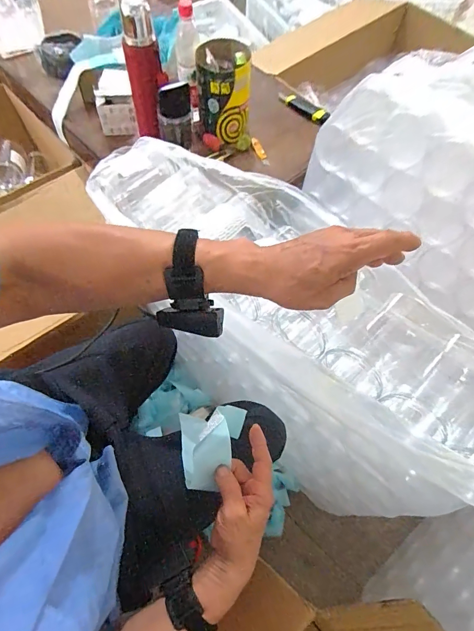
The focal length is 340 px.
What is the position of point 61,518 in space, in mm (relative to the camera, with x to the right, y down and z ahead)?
(-160, 187, 266)

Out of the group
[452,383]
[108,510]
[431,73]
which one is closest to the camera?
[108,510]

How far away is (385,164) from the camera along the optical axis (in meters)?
0.712

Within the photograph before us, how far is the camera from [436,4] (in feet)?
5.843

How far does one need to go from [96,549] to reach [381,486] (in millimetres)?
458

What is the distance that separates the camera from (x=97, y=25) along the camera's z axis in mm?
1218

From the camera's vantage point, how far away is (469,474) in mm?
330

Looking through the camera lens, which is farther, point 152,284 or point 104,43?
point 104,43

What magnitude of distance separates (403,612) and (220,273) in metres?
0.495

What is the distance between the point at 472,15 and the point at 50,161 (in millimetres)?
2276

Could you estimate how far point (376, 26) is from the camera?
5.047 feet

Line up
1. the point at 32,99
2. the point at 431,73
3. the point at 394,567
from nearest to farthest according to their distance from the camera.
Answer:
1. the point at 431,73
2. the point at 394,567
3. the point at 32,99

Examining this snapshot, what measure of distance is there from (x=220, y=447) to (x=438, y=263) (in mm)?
569

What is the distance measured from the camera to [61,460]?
34.4 centimetres

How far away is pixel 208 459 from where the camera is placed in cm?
40.1

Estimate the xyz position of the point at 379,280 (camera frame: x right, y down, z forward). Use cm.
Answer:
(18.4, -2.9, 48.2)

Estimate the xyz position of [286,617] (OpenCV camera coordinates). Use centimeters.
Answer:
(9.0, 55.3, 50.1)

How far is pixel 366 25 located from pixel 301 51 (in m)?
0.238

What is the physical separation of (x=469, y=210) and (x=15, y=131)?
1.396 m

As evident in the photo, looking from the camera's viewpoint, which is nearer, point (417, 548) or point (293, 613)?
point (293, 613)

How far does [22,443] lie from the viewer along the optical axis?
0.952 ft

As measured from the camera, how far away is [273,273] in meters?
0.342
